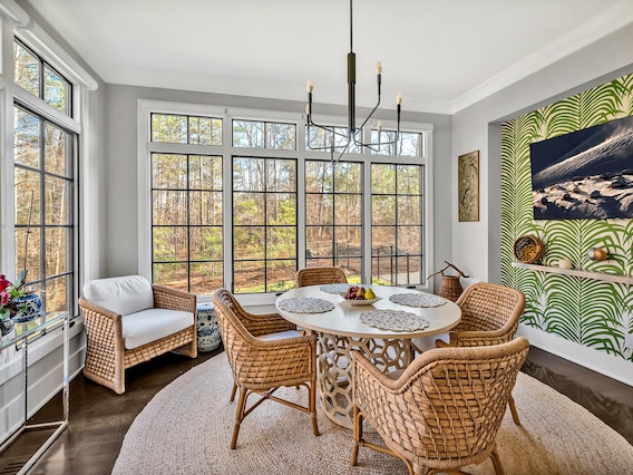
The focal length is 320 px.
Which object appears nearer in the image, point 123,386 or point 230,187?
point 123,386

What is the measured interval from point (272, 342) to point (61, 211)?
2.24m

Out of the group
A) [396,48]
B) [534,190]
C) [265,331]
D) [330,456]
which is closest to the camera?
[330,456]

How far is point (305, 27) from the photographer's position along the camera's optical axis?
2450 mm

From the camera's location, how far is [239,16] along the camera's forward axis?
2.32 metres

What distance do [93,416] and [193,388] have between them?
63cm

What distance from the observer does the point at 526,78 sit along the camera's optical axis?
3105mm

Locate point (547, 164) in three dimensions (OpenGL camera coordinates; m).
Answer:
(2.27, 0.72, -3.17)

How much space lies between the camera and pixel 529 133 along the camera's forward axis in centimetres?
341

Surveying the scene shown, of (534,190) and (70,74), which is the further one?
(534,190)

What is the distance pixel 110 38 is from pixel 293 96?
69.1 inches

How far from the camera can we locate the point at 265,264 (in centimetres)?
362

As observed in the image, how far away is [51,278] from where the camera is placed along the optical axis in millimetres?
2438

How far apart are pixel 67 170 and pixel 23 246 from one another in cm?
87

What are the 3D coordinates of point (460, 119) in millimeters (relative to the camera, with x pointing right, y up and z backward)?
(1791, 1462, -3974)

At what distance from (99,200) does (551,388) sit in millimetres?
4225

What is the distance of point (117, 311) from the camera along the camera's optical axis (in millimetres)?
2640

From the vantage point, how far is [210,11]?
2270 mm

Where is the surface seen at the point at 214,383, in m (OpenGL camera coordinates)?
(-0.81, -1.15, -2.47)

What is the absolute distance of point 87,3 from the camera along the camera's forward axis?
2182 millimetres

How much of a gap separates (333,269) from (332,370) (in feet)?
3.47

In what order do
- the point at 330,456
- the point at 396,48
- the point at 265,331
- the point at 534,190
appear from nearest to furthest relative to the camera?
the point at 330,456 → the point at 265,331 → the point at 396,48 → the point at 534,190

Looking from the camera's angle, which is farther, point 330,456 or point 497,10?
point 497,10
